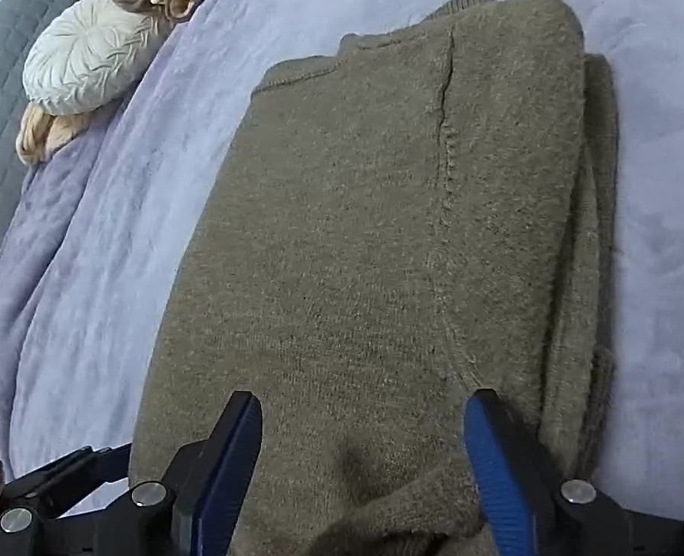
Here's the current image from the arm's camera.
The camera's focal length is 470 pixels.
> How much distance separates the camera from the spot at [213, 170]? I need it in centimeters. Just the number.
38.6
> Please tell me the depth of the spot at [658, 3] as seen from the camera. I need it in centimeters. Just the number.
14.2
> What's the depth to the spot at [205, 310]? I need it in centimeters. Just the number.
22.1
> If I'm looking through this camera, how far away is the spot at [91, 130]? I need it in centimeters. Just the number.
87.5
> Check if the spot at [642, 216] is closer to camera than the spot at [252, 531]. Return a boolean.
true
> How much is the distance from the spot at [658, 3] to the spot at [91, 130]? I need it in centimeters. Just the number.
101.2
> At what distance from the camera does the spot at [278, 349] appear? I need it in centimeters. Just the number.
18.3
